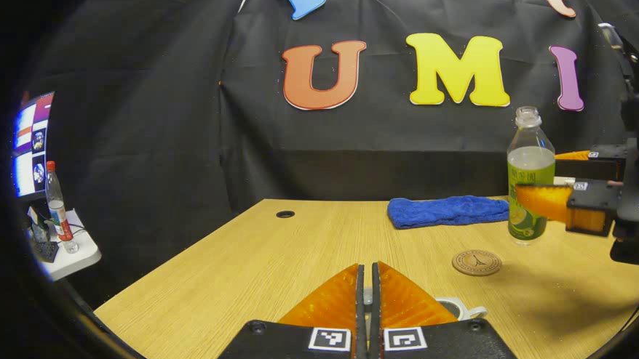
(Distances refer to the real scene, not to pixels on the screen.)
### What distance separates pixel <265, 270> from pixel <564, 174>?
Roughly 93.3 cm in a straight line.

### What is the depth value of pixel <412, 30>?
I'd say 60.5 cm.

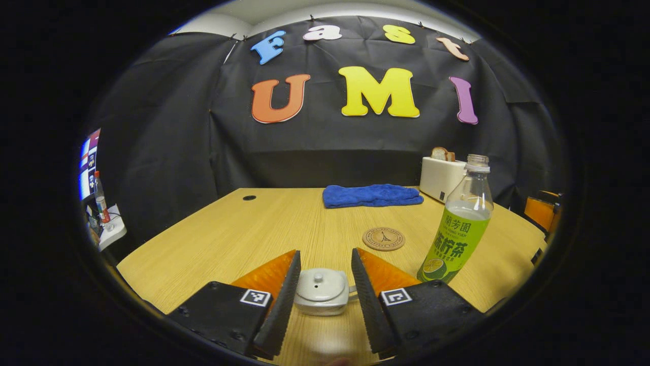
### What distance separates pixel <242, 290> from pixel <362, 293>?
Roughly 7.6 cm in a straight line.

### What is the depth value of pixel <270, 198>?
I'd say 60.6 cm.

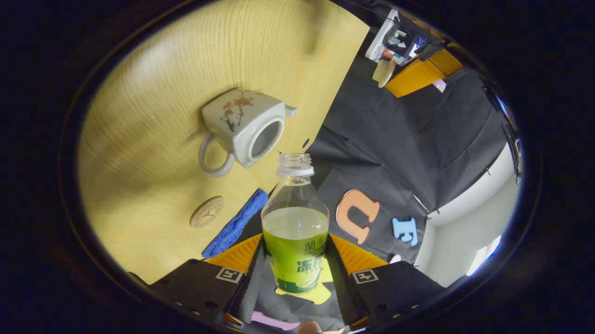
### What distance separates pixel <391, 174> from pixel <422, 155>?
Roughly 33.7 cm in a straight line.

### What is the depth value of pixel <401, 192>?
I'd say 98.1 cm.

